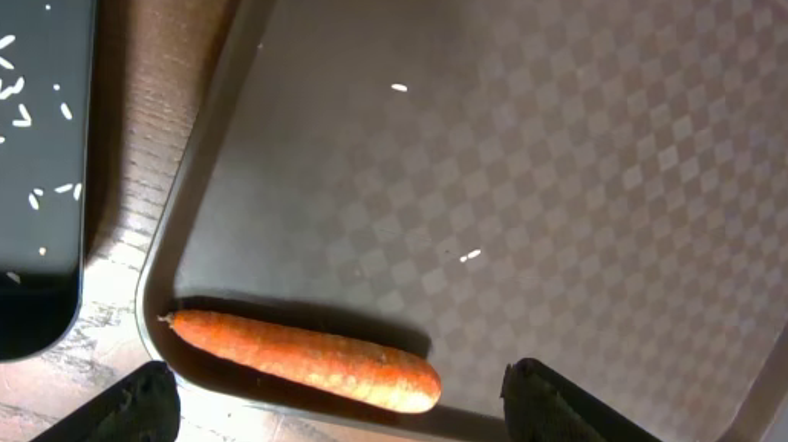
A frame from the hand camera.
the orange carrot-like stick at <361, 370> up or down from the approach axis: Down.
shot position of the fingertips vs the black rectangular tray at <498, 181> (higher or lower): Lower.
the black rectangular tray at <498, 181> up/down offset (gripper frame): 2.4cm down.
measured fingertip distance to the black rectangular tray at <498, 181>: 17.8cm.
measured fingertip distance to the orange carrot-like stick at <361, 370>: 13.6cm.
